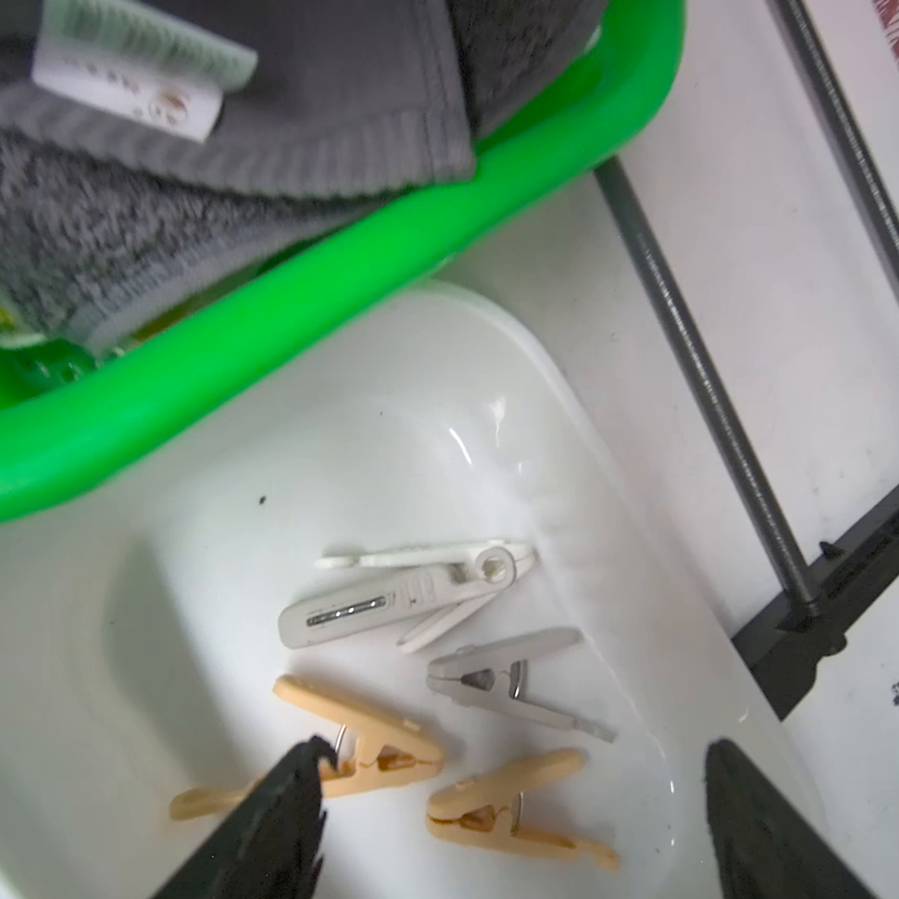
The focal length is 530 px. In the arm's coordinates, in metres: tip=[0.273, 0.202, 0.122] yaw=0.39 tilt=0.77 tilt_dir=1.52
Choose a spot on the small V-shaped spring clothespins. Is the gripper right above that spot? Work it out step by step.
Small V-shaped spring clothespins: at (370, 608)
Going straight down, the gripper lands at: (405, 678)
Gap right in the image ~ -0.015 m
Gap up in the image ~ 0.024 m
Image right, in the arm's axes = (cos(yaw), sin(yaw)) = (cos(0.39), sin(0.39)) = (0.925, 0.380)
Image up, in the arm's axes = (-sin(yaw), cos(yaw)) = (-0.380, 0.925)
Move = gap right * image right + gap up * image up = -0.015 * (0.925, 0.380) + 0.024 * (-0.380, 0.925) = (-0.023, 0.017) m
Target = tip + move = (0.273, 0.202) + (-0.023, 0.017) = (0.250, 0.219) m
Distance to move = sqrt((-0.023)**2 + 0.017**2) = 0.029 m
Lined up (within 0.02 m)? 0.029 >= 0.02, so no
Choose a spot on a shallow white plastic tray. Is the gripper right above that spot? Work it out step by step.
Shallow white plastic tray: at (35, 654)
Going straight down, the gripper lands at: (405, 678)
Gap right in the image ~ -0.099 m
Gap up in the image ~ 0.014 m
Image right, in the arm's axes = (cos(yaw), sin(yaw)) = (cos(0.39), sin(0.39)) = (0.925, 0.380)
Image up, in the arm's axes = (-sin(yaw), cos(yaw)) = (-0.380, 0.925)
Move = gap right * image right + gap up * image up = -0.099 * (0.925, 0.380) + 0.014 * (-0.380, 0.925) = (-0.097, -0.025) m
Target = tip + move = (0.273, 0.202) + (-0.097, -0.025) = (0.176, 0.177) m
Distance to move = sqrt((-0.097)**2 + (-0.025)**2) = 0.100 m
Lined up (within 0.02 m)? 0.100 >= 0.02, so no
